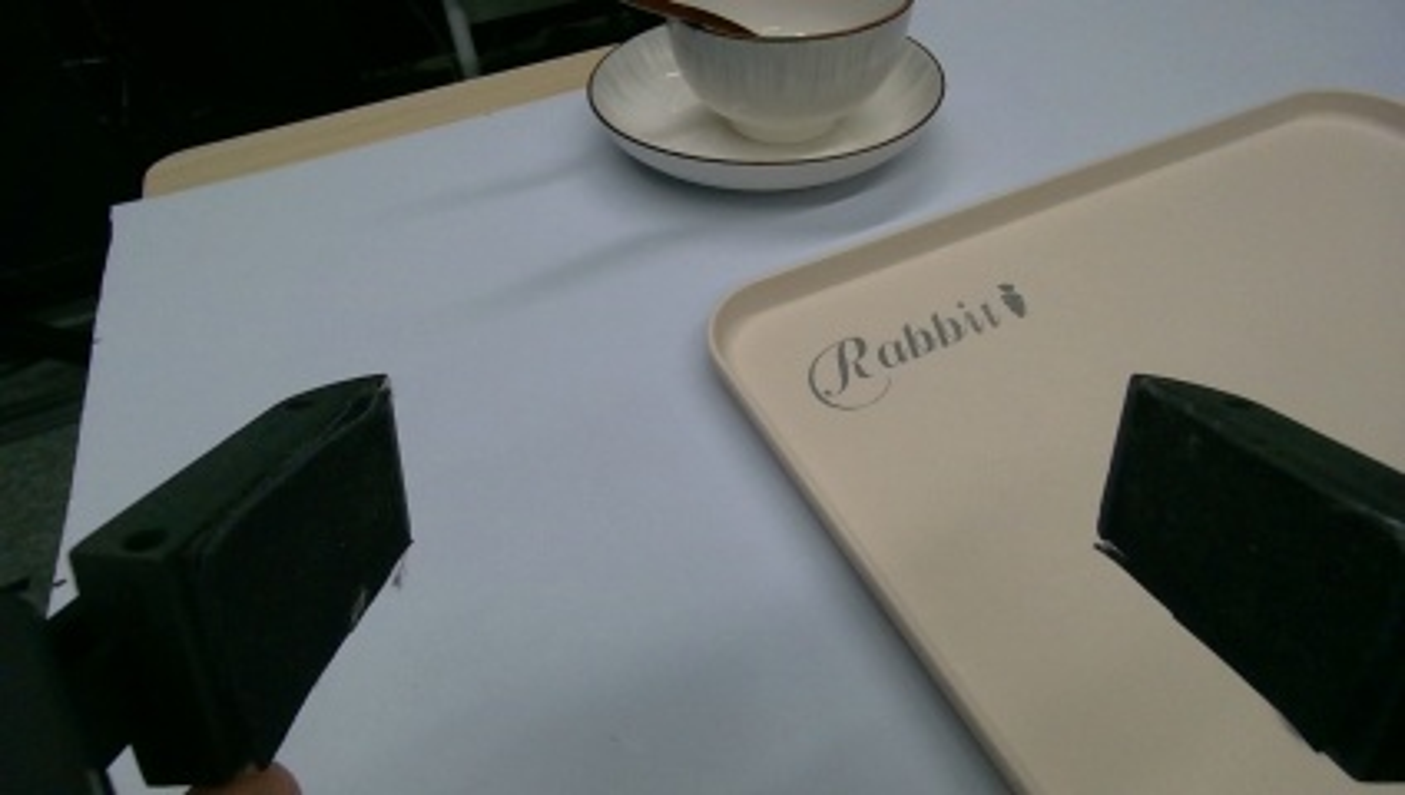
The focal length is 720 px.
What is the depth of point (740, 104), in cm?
32.9
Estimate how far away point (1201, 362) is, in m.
0.261
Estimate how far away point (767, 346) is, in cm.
27.6
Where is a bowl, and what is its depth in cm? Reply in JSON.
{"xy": [783, 77], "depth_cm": 31.1}
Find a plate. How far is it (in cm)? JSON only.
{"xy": [641, 117], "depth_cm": 38.5}
